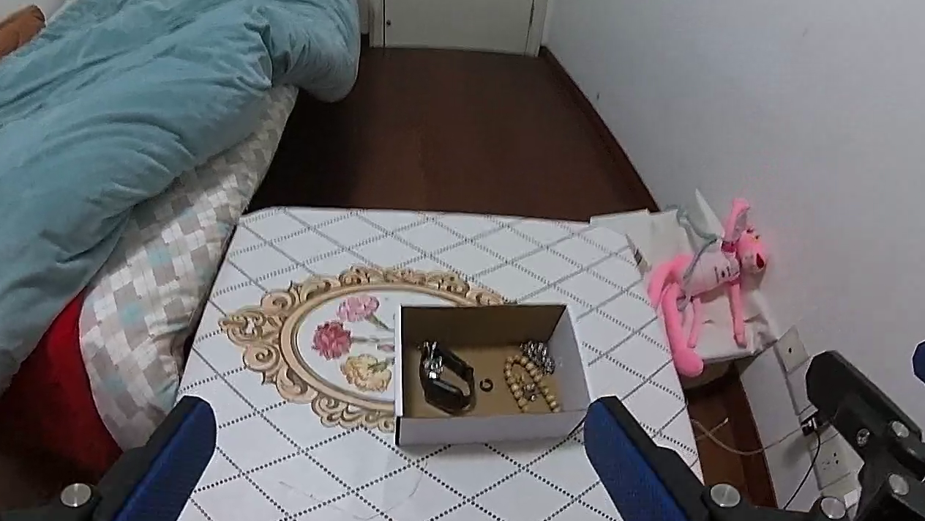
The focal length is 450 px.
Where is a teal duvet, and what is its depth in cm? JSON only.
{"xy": [50, 151], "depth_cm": 41.7}
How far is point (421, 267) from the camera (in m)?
0.565
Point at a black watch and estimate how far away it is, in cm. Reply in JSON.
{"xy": [446, 385], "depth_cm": 41.6}
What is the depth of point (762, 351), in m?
0.754
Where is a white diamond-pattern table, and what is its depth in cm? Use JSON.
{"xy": [320, 502], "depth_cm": 36.7}
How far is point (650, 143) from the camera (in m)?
1.262
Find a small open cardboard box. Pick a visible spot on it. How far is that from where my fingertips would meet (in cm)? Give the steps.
Where the fingertips would meet: at (396, 385), depth ≈ 13.1 cm
Small open cardboard box: at (488, 424), depth ≈ 37.2 cm
Forward = object depth - fingertip depth = 37.2 - 13.1 = 24.1 cm
Right of the fingertips ≈ 8.0 cm
Down from the fingertips ≈ 10.2 cm
Distance = √(forward² + right² + down²) = √(24.1² + 8.0² + 10.2²) = 27.4 cm
